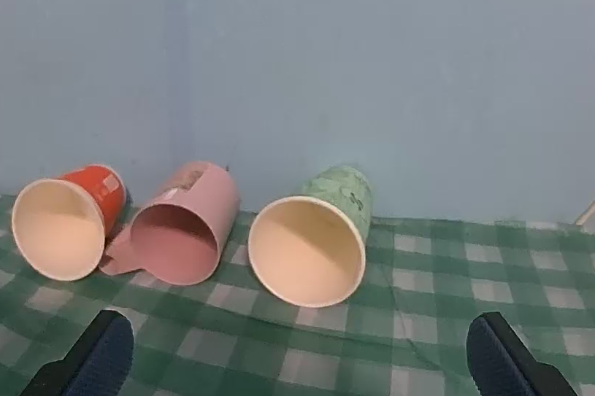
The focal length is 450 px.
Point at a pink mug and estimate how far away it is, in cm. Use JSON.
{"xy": [174, 238], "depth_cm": 36.5}
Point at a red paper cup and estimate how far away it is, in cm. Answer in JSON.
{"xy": [61, 219], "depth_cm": 35.7}
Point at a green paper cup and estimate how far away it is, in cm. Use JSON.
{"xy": [304, 245], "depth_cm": 37.1}
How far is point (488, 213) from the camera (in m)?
0.43
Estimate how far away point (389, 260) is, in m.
0.39
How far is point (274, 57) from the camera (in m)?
0.39
